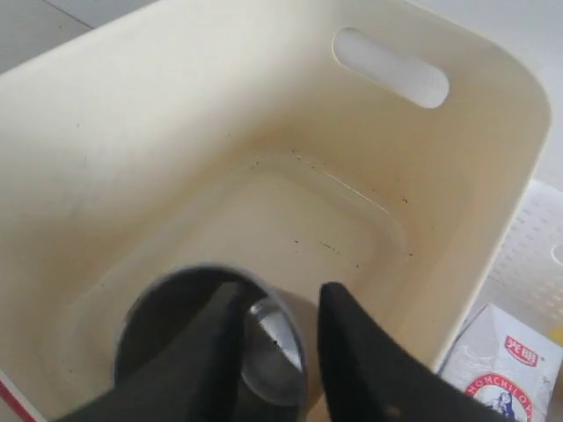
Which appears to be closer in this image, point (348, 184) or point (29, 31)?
point (348, 184)

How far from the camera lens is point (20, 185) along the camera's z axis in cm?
18.9

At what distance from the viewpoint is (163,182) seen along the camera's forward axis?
277 millimetres

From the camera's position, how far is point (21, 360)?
0.23 m

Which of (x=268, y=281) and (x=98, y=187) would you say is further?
(x=268, y=281)

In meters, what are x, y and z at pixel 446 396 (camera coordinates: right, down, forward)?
(0.026, 0.031, 0.067)

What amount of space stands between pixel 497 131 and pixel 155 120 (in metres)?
0.18

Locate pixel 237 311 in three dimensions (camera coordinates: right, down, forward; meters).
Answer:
(-0.010, 0.028, 0.102)

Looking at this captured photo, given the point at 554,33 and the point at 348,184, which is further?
the point at 348,184

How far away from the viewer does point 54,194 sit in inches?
8.19

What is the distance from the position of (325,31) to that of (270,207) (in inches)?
4.90

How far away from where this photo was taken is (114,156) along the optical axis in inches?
9.04

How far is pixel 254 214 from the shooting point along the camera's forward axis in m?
0.31

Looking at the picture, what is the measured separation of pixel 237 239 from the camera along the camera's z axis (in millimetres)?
294

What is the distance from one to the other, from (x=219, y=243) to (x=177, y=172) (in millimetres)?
54

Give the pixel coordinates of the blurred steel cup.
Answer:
[274,345]

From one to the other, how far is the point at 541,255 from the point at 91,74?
10.38 inches

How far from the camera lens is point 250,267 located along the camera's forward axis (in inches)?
11.12
